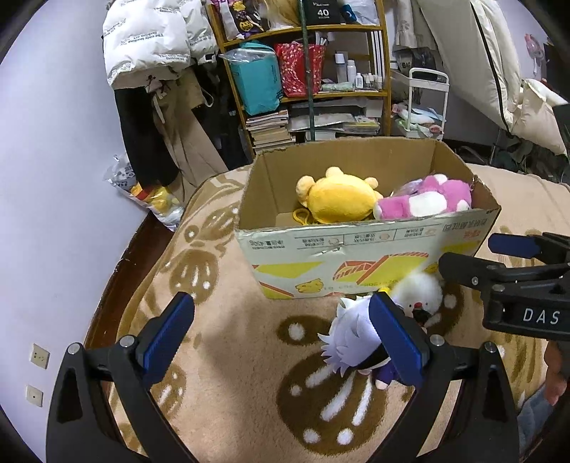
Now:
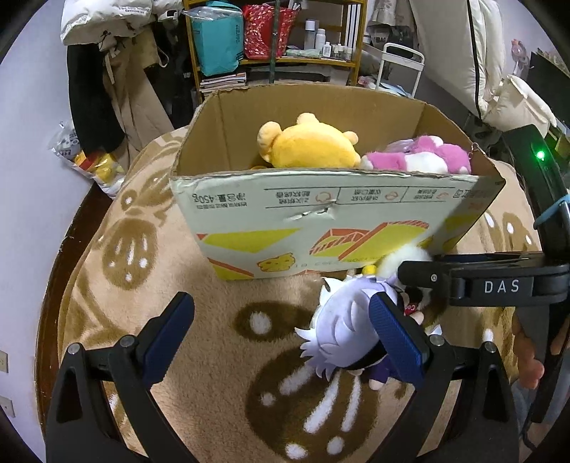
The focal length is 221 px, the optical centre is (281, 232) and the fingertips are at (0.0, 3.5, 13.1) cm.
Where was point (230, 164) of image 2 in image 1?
[277, 210]
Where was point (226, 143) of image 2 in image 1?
[273, 194]
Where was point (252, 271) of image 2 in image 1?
[292, 292]
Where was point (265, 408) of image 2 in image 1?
[292, 397]
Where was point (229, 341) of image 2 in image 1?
[271, 343]
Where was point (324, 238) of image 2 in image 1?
[341, 267]
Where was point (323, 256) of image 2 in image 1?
[344, 281]
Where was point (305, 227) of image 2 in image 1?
[326, 261]
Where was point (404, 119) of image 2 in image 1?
[418, 158]
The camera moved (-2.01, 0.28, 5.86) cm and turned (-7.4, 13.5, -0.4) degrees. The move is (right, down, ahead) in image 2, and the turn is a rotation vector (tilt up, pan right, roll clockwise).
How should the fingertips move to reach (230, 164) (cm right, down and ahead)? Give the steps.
Match in image 1: (277, 210)
Lens distortion: too large to triangulate
Depth: about 24.4 cm
Right of the camera: about -6.0 cm
Down from the camera: about -7.9 cm
Offset = (right, down, depth) - fingertips = (-6.0, -7.9, 24.4) - (0.0, 3.5, 13.1) = (-6.0, -11.4, 11.3) cm
Between the fingers? no
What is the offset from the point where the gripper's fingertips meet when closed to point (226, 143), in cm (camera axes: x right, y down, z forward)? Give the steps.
Match in image 1: (273, 194)
Lens distortion: too large to triangulate
Depth: about 22.0 cm
Right of the camera: about -6.1 cm
Down from the camera: about -9.6 cm
Offset = (right, down, depth) - fingertips = (-6.1, -9.6, 22.0) - (0.0, 3.5, 13.1) = (-6.1, -13.1, 8.9) cm
Between the fingers? no
